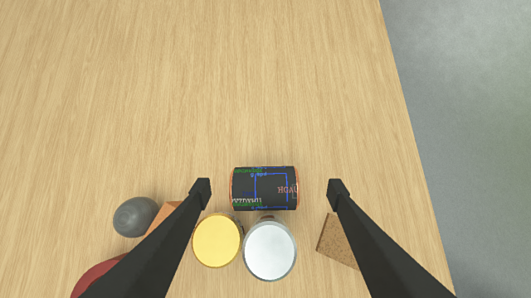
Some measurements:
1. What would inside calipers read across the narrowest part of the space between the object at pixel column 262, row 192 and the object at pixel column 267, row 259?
0.7 cm.
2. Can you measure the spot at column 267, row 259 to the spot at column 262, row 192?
9.2 cm.
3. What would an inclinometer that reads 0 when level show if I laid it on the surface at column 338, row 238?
0°.
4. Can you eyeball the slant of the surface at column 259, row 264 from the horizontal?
0°.
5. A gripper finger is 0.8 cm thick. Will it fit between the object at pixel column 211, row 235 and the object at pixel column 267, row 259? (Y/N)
Y.
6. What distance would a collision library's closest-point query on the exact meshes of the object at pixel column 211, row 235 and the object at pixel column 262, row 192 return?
1.2 cm.
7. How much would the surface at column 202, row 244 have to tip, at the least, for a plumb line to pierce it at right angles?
0°.
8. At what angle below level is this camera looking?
75°.
